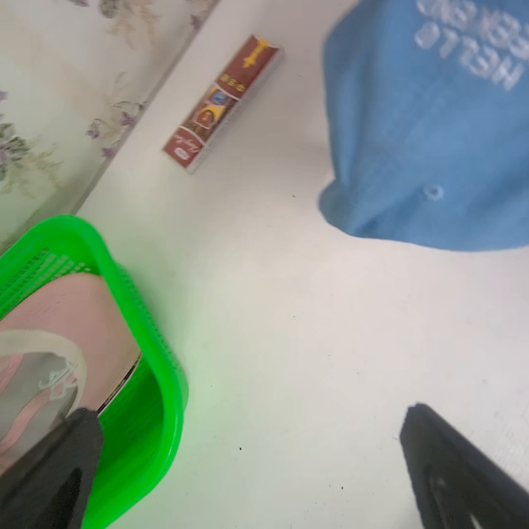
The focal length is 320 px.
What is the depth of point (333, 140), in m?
0.124
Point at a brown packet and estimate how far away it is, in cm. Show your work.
Location: (249, 68)
Opposite edges: (176, 161), (268, 43)
Apparent size = √((268 - 176)² + (161 - 43)²) = 150 px
True size ≈ 18.5 cm
Depth = focal length · true size / apparent size = 320 · 18.5 / 150 = 39.5 cm
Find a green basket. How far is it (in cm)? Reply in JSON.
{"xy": [59, 248], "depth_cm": 36.1}
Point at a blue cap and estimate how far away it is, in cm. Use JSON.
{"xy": [519, 82], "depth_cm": 9.3}
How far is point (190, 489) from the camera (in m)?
0.336
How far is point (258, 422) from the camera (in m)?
0.331
